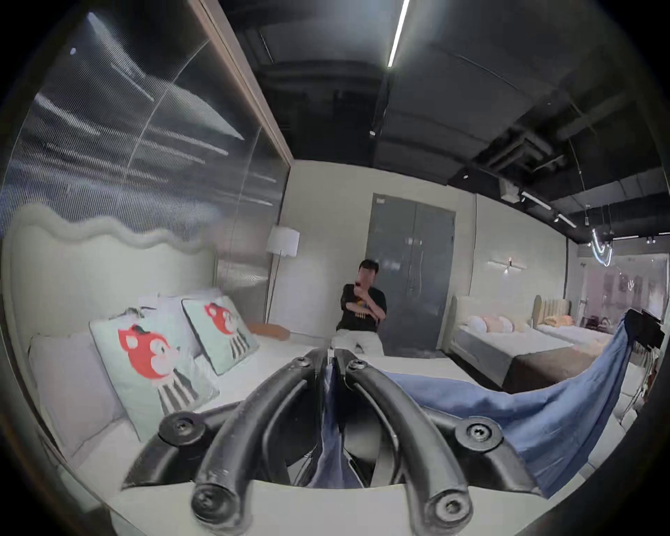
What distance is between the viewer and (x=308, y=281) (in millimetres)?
2917

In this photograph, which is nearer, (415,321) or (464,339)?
(464,339)

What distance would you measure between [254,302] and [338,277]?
1.230 metres

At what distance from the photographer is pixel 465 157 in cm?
201.2

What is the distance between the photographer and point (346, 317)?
73.59 inches

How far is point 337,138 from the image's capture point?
2.987m

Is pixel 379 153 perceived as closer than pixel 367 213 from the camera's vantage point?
Yes

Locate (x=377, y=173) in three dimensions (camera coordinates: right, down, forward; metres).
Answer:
(0.671, -1.519, 2.941)

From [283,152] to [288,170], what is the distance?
478mm

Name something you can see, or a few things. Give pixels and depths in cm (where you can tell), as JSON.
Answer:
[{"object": "cream bed", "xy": [409, 366], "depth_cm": 119.9}, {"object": "blue T-shirt", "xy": [507, 402]}]

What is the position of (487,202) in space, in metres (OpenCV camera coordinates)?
(2.802, -1.206, 2.843)

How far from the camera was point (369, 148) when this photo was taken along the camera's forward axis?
294.2 cm

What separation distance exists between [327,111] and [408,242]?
2.681 metres

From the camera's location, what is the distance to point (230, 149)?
4.509 ft

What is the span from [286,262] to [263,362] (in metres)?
2.052

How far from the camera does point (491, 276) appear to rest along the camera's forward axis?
2.836 metres

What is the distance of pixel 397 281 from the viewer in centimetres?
293.0
